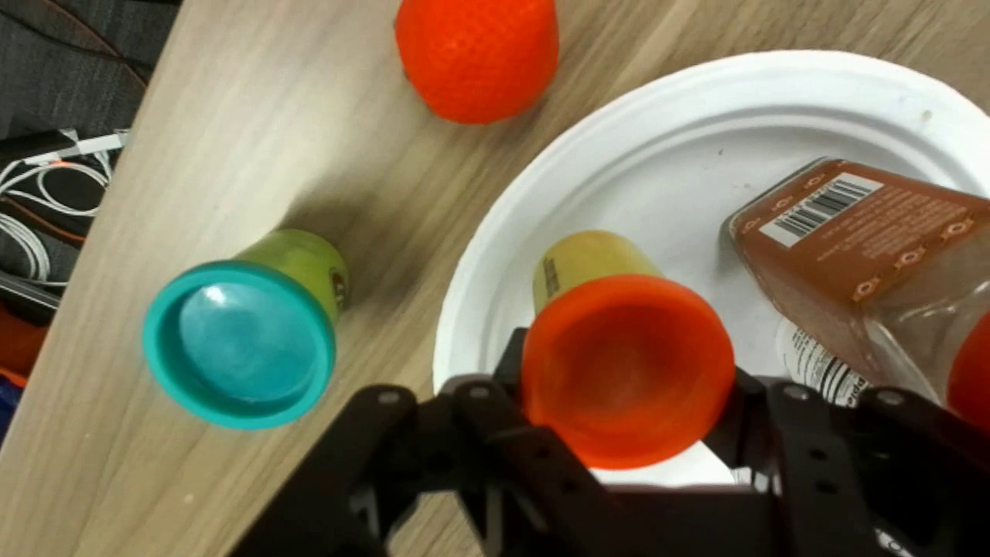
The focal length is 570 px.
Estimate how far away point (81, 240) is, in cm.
133.6
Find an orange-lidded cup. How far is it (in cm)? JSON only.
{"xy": [627, 350], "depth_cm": 14.7}
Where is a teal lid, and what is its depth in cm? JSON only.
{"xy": [238, 331], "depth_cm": 16.1}
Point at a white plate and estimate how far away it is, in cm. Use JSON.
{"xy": [661, 163], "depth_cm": 18.0}
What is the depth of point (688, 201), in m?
0.20
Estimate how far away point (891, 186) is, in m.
0.16
